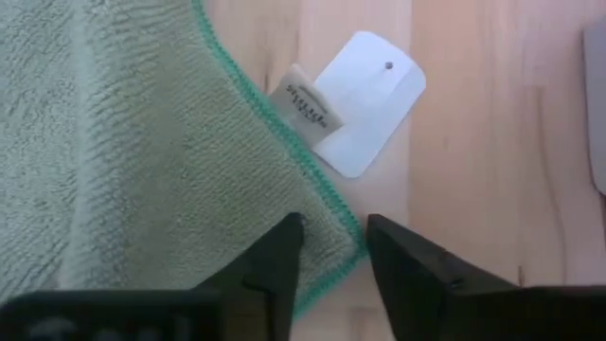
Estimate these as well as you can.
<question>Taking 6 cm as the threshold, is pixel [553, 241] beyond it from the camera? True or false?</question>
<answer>true</answer>
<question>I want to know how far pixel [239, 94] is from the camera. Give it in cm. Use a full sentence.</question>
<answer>From where the picture was taken, pixel [239, 94] is about 10.4 cm away.</answer>
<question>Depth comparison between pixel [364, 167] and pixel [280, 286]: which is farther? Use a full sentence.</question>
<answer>Looking at pixel [364, 167] and pixel [280, 286], the one further back is pixel [364, 167].</answer>
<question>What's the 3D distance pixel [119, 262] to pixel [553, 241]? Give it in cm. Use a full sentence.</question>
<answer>The Euclidean distance from pixel [119, 262] to pixel [553, 241] measures 14.0 cm.</answer>
